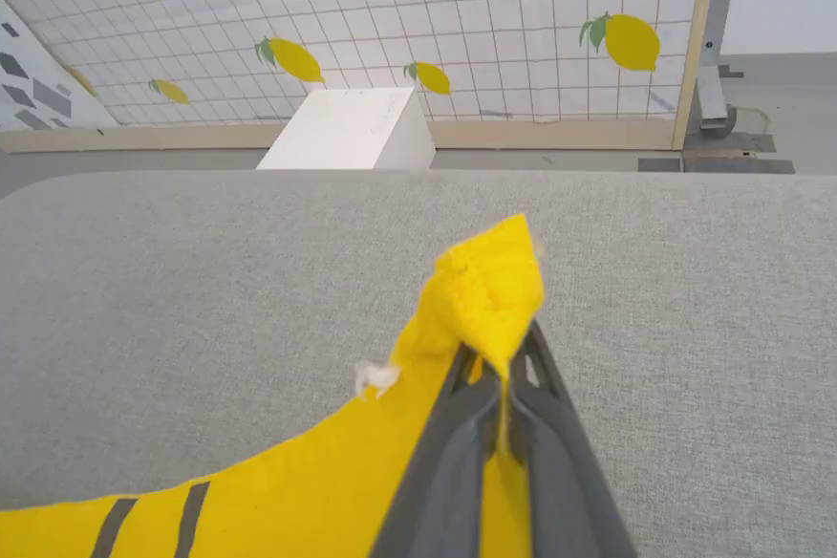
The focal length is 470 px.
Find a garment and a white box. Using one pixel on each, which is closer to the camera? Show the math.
Garment: pixel (257, 529), depth ≈ 20.2 cm
White box: pixel (348, 130), depth ≈ 80.8 cm
Depths: 20.2 < 80.8
Closer: garment
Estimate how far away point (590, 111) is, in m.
0.816
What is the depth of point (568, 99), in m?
0.809
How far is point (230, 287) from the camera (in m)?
0.315
